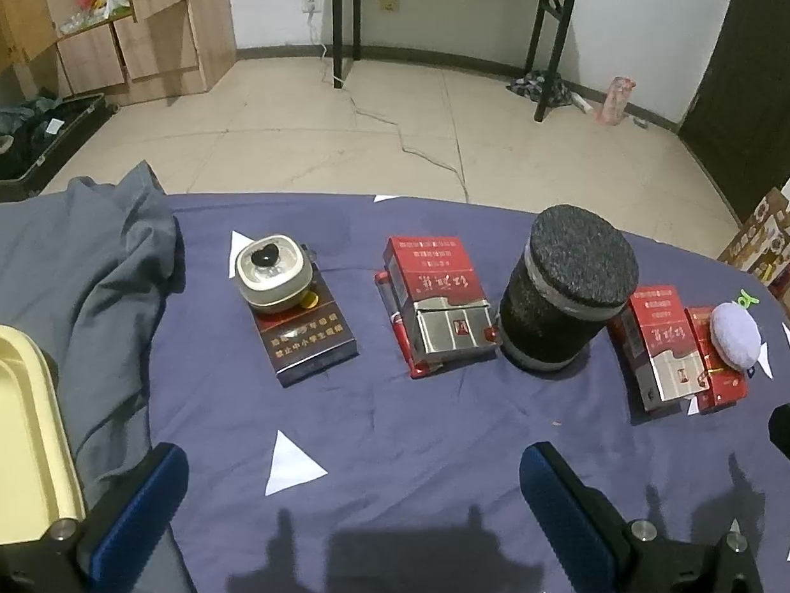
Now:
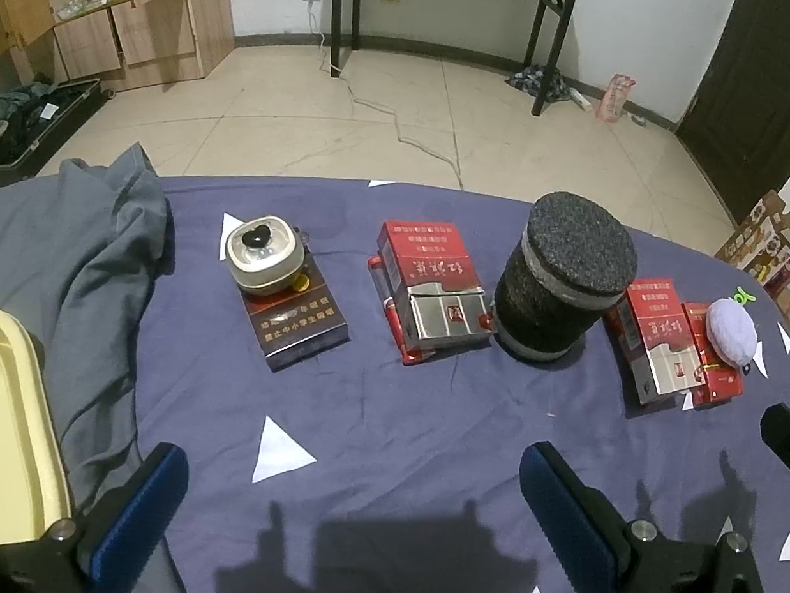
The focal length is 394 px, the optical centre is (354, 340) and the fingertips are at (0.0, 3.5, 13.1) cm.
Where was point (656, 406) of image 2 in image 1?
[661, 412]
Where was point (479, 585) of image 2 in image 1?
[485, 590]
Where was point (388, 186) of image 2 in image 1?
[393, 200]
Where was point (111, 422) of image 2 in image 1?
[126, 438]
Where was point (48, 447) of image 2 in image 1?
[64, 463]
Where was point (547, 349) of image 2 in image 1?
[551, 359]
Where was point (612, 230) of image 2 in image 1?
[613, 241]
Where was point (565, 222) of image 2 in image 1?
[565, 235]
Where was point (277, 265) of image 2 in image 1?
[286, 283]
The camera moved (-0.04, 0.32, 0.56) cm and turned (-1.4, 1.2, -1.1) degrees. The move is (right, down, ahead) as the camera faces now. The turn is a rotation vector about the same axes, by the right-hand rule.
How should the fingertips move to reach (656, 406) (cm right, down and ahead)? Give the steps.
In image 1: (661, 412)
Lens distortion: too large to triangulate
Depth ≈ 22.4 cm
Right of the camera ≈ 22.3 cm
Down from the camera ≈ 4.8 cm
From the fingertips = (right, down, depth) − fingertips = (22.3, 4.8, 22.4) − (0.0, 3.5, 13.1) = (22.3, 1.3, 9.3) cm
Between the fingers? no
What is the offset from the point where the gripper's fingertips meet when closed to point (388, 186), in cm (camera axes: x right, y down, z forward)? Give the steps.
In image 1: (393, 200)
Lens distortion: small
Without the rotation = (393, 200) rotated by (1.4, -1.2, 1.1) degrees = (388, 190)
Parallax in y = 190 − 186 = 4 px, too small to triangulate
Depth ≈ 30.6 cm
Right of the camera ≈ 2.8 cm
Down from the camera ≈ -12.7 cm
From the fingertips = (right, down, depth) − fingertips = (2.8, -12.7, 30.6) − (0.0, 3.5, 13.1) = (2.8, -16.2, 17.5) cm
Between the fingers? no
